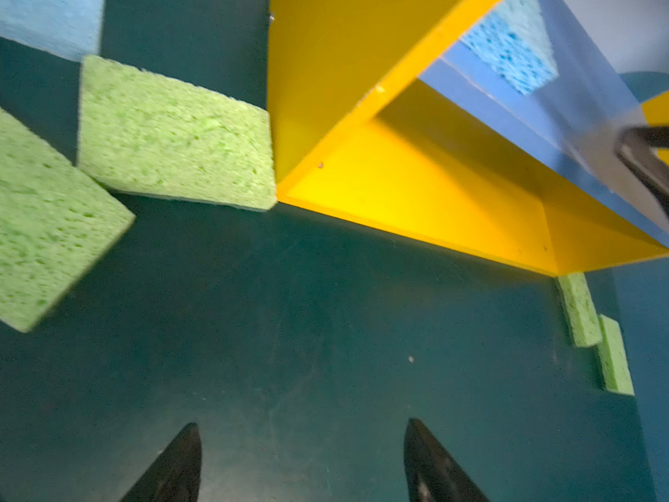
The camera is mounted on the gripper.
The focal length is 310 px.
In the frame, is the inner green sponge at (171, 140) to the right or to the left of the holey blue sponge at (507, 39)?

Left.

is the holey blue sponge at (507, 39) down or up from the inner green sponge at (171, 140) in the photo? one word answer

Up.

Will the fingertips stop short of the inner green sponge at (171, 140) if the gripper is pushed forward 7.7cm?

Yes.

